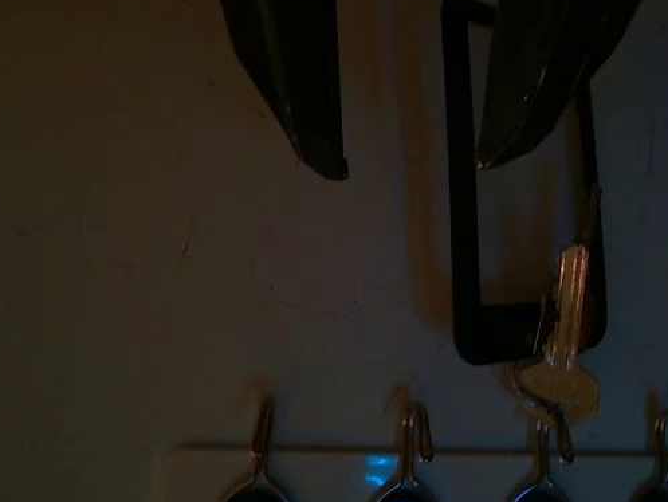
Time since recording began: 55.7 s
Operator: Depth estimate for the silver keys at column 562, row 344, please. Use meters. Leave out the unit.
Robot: 0.150
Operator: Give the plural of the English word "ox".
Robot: Oxen
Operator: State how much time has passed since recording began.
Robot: 55.7 seconds have passed since recording began.
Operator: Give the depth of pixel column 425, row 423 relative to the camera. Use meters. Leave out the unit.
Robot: 0.152
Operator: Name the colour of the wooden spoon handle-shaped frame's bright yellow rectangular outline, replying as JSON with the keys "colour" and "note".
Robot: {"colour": "black", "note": "The rectangular outline is black, not bright yellow, and it is not a wooden spoon handle."}
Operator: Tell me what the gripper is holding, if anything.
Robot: Nothing; the jaws are open.
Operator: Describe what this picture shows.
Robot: In a dimly lit scene, two dark gripper jaws point down towards a pale surface with a black rectangular loop, a key or keys, and a row of metal hooks along the bottom.
